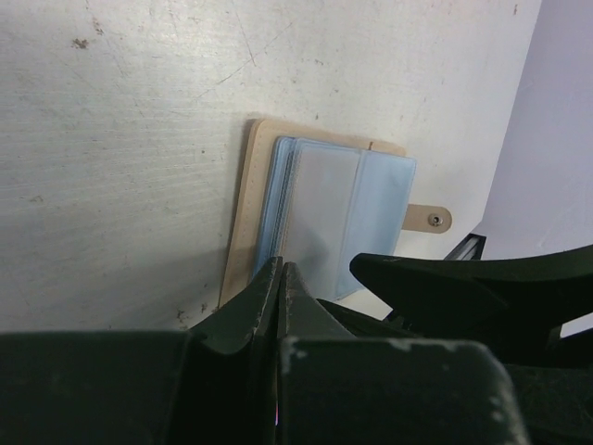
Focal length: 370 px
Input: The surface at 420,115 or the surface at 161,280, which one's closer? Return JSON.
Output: {"estimate": "surface at 161,280"}
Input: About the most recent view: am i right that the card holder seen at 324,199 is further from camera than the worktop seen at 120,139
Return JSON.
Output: {"estimate": true}
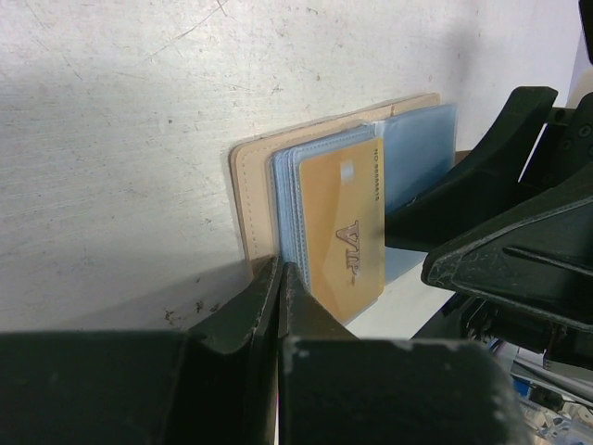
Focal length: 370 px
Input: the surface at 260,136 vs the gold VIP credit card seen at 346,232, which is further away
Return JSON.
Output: {"estimate": "gold VIP credit card seen at 346,232"}
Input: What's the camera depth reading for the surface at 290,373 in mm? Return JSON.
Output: {"estimate_mm": 32}
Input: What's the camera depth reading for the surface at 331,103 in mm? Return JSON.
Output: {"estimate_mm": 160}
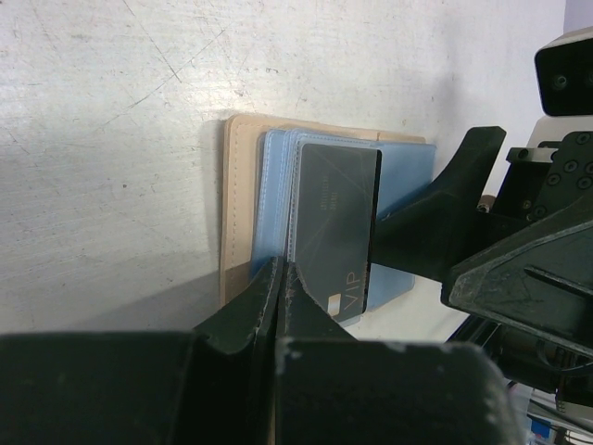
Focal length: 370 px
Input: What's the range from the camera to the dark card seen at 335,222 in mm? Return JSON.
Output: {"estimate_mm": 165}
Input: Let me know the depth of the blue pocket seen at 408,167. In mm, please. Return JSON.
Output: {"estimate_mm": 205}
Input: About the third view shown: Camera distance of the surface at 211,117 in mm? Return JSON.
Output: {"estimate_mm": 129}
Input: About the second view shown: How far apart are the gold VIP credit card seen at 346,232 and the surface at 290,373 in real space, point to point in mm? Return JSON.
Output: {"estimate_mm": 138}
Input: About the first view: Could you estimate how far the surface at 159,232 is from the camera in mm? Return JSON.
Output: {"estimate_mm": 124}
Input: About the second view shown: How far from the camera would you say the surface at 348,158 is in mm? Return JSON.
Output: {"estimate_mm": 158}
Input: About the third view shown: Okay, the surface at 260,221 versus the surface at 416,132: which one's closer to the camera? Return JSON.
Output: {"estimate": "surface at 260,221"}
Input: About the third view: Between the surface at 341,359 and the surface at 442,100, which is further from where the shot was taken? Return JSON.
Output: {"estimate": "surface at 442,100"}
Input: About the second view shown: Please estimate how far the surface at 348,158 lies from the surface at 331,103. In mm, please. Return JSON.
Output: {"estimate_mm": 26}
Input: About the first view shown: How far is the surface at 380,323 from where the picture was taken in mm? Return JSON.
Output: {"estimate_mm": 147}
